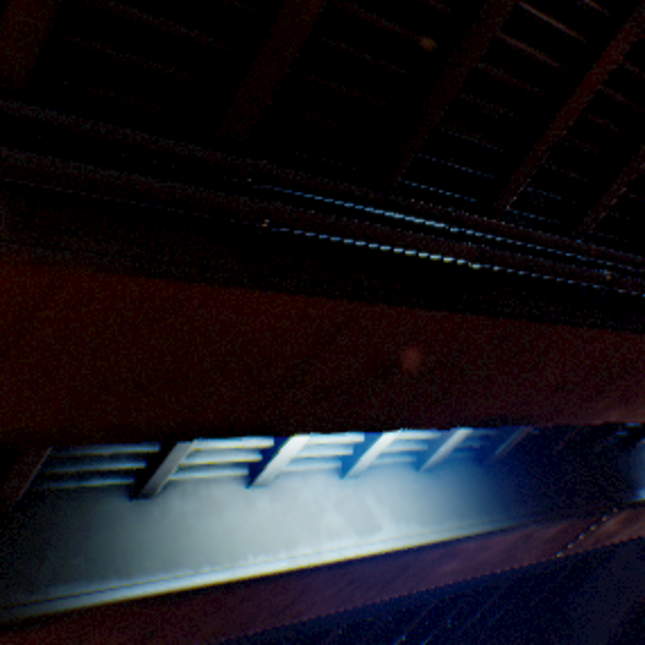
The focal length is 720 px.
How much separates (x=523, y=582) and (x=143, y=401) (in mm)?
23282

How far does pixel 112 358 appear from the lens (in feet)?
19.6

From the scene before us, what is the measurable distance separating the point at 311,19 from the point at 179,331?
268cm

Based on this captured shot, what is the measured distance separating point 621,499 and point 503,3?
44.2 feet

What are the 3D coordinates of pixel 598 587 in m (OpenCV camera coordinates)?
(10.66, 9.80, 28.79)

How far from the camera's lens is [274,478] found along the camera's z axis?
12.0 metres

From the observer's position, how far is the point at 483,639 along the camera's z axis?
2723 cm

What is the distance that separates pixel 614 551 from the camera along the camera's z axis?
28585 mm

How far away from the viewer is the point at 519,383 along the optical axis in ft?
30.0

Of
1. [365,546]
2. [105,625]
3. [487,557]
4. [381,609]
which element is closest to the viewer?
[105,625]

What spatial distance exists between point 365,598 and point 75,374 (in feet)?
31.2

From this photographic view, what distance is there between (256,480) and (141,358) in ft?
19.3

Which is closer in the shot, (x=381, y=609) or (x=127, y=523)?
(x=127, y=523)

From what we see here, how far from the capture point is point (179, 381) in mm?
6522

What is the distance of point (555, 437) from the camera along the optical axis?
51.0ft

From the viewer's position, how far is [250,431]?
7.64 m

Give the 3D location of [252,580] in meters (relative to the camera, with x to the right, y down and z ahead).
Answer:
(-0.85, 3.38, 11.01)

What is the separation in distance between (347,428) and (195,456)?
3.38 m

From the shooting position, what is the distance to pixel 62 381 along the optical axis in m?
5.98

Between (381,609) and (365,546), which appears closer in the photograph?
(365,546)

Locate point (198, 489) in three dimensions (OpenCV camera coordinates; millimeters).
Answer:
(-1652, 2227, 11230)

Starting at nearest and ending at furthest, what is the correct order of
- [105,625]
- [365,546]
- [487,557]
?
[105,625]
[365,546]
[487,557]
